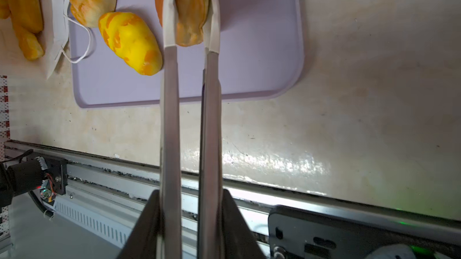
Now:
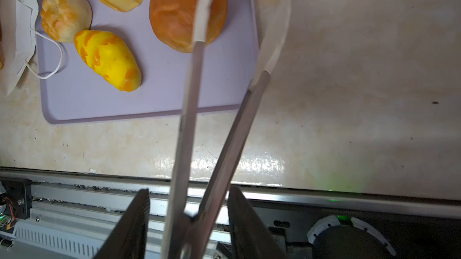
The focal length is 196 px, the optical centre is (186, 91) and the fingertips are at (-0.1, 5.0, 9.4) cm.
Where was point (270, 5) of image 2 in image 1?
out of view
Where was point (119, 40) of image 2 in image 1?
[139, 20]
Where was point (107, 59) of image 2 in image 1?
[127, 40]
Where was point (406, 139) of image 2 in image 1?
out of view
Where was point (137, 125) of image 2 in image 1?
[158, 112]
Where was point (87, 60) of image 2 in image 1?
[109, 42]
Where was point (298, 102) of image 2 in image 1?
[355, 89]
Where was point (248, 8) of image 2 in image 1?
out of view
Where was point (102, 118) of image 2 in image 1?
[125, 104]
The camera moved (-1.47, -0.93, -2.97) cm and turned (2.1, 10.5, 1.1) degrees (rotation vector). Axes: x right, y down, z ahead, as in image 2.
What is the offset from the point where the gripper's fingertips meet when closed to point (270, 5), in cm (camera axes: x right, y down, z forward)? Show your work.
Match in image 1: out of view, so can't triangulate
Depth by eye ≈ 21.9 cm
Right of the camera ≈ 9.4 cm
Down from the camera ≈ -9.0 cm
From the fingertips = (right, down, depth) - fingertips = (9.4, -9.0, 21.9) - (-0.1, 5.0, 9.4) = (9.5, -14.0, 12.5) cm
If I closed now, would that point be between the fingertips? no
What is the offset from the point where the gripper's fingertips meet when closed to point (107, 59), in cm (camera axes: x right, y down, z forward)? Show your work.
Match in image 1: (127, 40)
Lens distortion: small
With the camera's turn undone = (127, 40) rotated by (-2.1, -10.5, -1.1) degrees = (85, 46)
Shift in x = 85 - 107 = -22 px
Pixels from centre = 85 - 186 = -101 px
Depth = (focal length · move right - pixels from centre · move ahead) / shift = (196 · (-1.47) - (-101) · (-2.97)) / (-22) = (-288.12 - 299.97) / (-22) = -588.09 / (-22) = 26.7 cm
Right of the camera ≈ -10.8 cm
Down from the camera ≈ -4.1 cm
From the fingertips = (right, down, depth) - fingertips = (-10.8, -4.1, 26.7) - (-0.1, 5.0, 9.4) = (-10.7, -9.1, 17.3) cm
If I closed now, would that point be between the fingertips? no
